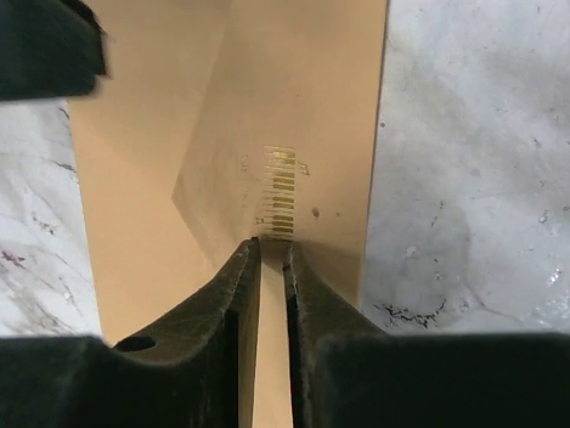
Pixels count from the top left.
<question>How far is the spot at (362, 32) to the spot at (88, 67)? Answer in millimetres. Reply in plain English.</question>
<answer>Looks like 69 millimeters.</answer>
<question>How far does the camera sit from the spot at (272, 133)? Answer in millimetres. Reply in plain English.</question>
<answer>Looks like 138 millimeters.</answer>
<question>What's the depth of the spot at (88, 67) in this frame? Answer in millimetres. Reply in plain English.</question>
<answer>The spot at (88, 67) sits about 78 millimeters away.</answer>
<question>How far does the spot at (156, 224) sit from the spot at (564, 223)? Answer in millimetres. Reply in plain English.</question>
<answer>roughly 128 millimeters</answer>
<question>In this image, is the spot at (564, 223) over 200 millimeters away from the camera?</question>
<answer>no</answer>
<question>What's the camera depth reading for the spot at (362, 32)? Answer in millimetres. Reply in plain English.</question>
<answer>Estimated at 118 millimeters.</answer>
